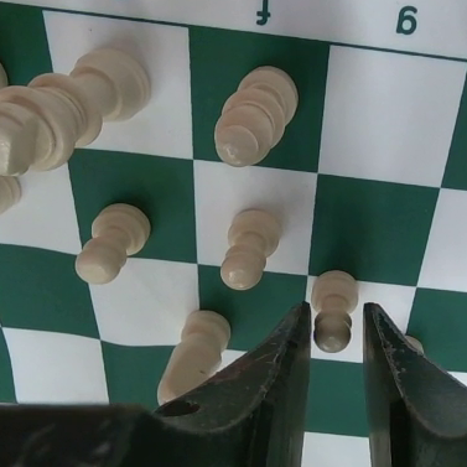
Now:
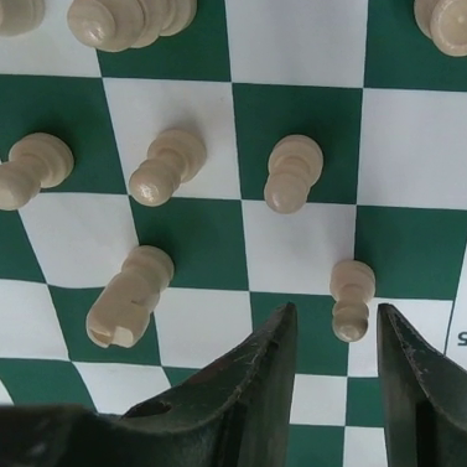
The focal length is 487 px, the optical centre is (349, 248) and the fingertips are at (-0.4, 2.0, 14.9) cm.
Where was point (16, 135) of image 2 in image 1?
[100, 204]
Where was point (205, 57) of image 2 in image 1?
[298, 150]
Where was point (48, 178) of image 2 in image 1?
[130, 249]
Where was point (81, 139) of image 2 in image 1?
[160, 211]
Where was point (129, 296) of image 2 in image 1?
[198, 366]
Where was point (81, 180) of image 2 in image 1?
[153, 247]
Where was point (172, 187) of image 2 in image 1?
[261, 272]
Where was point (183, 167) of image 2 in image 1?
[265, 249]
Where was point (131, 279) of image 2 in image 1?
[198, 347]
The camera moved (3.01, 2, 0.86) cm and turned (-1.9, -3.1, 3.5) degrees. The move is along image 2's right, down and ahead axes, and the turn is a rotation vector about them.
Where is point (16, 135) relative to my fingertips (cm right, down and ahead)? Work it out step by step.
Same point in image 1: (100, 204)
Lens distortion: small
Without the rotation = (100, 204) rotated by (1.9, 3.1, -3.5) degrees = (129, 203)
Disparity in x = 129 - 16 = 113 px
Pixels from centre = 129 - 349 = -220 px
Depth = (focal length × move right - pixels from centre × move ahead) / disparity = (487 × 3.01 - (-220) × 0.86) / 113 = (1465.87 - (-189.2)) / 113 = 1655.07 / 113 = 14.6 cm
Right of the camera = (x - centre x) × depth / focal length = (16 - 349) × 14.6 / 487 = -10.0 cm
Down from the camera = (y - centre y) × depth / focal length = (135 - 248) × 14.6 / 487 = -3.4 cm
Offset = (right, down, depth) - fingertips = (-10.0, -3.4, 14.6) - (-0.4, 2.0, 14.9) = (-9.6, -5.4, -0.3) cm
Is that point where the fingertips would close? no
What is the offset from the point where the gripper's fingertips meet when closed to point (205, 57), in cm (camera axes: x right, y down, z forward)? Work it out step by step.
Same point in image 1: (298, 150)
Lens distortion: small
Without the rotation = (298, 150) rotated by (1.9, 3.1, -3.5) degrees = (318, 136)
Disparity in x = 318 - 205 = 113 px
Pixels from centre = 318 - 349 = -31 px
Depth = (focal length × move right - pixels from centre × move ahead) / disparity = (487 × 3.01 - (-31) × 0.86) / 113 = (1465.87 - (-26.66)) / 113 = 1492.53 / 113 = 13.2 cm
Right of the camera = (x - centre x) × depth / focal length = (205 - 349) × 13.2 / 487 = -3.9 cm
Down from the camera = (y - centre y) × depth / focal length = (57 - 248) × 13.2 / 487 = -5.2 cm
Offset = (right, down, depth) - fingertips = (-3.9, -5.2, 13.2) - (-0.4, 2.0, 14.9) = (-3.5, -7.2, -1.7) cm
Is that point where the fingertips would close? no
